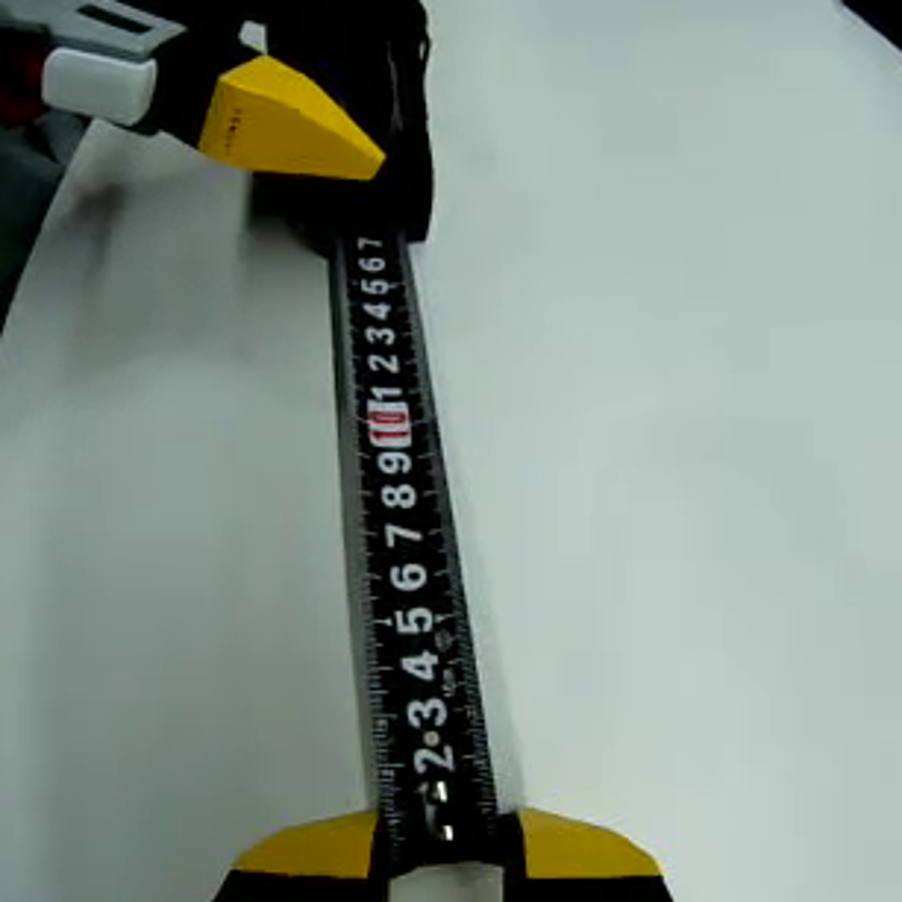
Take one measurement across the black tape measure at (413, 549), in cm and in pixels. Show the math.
Physical size ≈ 2.2 cm
Endpoints: (350, 558), (454, 544)
Apparent size = √((454 - 350)² + (558 - 544)²) = 105 px
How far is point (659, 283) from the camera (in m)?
0.17
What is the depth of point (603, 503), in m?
0.15
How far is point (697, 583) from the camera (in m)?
0.14
